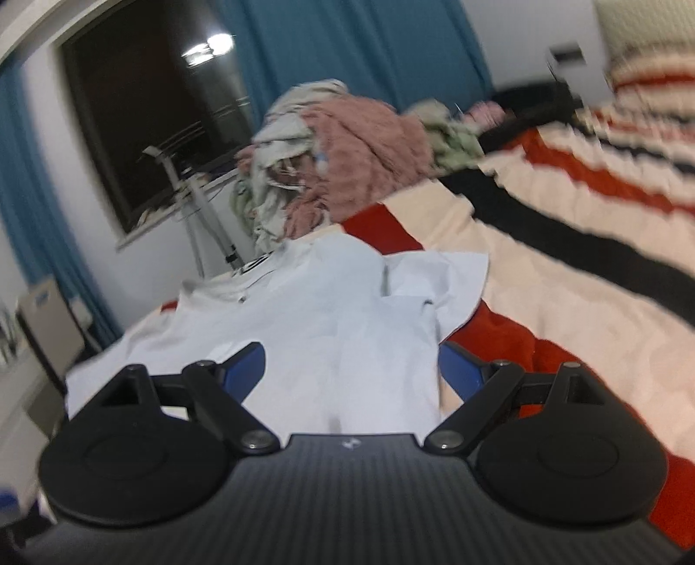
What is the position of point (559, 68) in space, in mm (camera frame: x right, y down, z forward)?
(1050, -1023, 1149)

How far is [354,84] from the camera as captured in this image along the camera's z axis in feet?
4.955

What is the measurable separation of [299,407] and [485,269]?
258 millimetres

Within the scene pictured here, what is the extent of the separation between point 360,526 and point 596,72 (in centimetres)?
174.1

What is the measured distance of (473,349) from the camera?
0.844ft

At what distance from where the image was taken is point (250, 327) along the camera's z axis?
16.20 inches

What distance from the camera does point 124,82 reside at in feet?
4.134

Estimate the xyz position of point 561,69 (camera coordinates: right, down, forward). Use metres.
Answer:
(1.057, -1.016, 1.139)

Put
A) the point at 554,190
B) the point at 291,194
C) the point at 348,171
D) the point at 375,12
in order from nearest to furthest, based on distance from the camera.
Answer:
the point at 554,190, the point at 348,171, the point at 291,194, the point at 375,12

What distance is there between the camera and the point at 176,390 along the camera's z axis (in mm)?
78

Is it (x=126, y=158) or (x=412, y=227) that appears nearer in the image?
(x=412, y=227)

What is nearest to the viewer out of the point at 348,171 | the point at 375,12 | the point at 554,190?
the point at 554,190

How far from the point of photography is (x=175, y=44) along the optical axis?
4.240 ft

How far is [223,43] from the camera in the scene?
1.376m

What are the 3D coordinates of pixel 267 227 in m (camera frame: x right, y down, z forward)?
(-0.331, -0.166, 1.216)

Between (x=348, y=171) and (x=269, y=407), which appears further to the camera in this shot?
(x=348, y=171)

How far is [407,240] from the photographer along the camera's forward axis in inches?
19.51

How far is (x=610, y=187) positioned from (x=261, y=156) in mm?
1124

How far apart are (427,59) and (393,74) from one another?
265 millimetres

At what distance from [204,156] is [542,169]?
165.7cm

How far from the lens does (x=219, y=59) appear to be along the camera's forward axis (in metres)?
1.409

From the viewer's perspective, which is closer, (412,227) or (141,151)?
(412,227)

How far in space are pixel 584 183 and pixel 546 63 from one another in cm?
136.6
